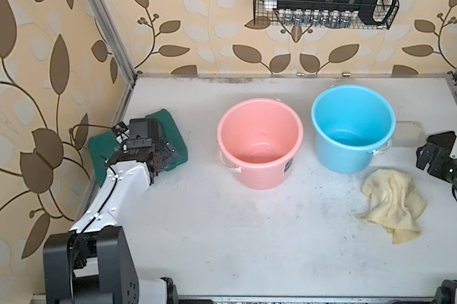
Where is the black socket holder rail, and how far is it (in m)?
(374, 1), 0.854 m
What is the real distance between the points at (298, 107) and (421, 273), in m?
0.501
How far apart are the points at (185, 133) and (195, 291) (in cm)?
46.0
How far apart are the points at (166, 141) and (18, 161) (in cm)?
30.7
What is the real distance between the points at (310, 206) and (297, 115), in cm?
25.4
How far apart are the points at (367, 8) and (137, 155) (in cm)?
63.4
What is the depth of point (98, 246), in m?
0.427
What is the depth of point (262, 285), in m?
0.805
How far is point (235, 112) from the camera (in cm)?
90.0
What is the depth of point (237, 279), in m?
0.811
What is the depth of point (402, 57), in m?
1.199
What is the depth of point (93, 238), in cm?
44.9
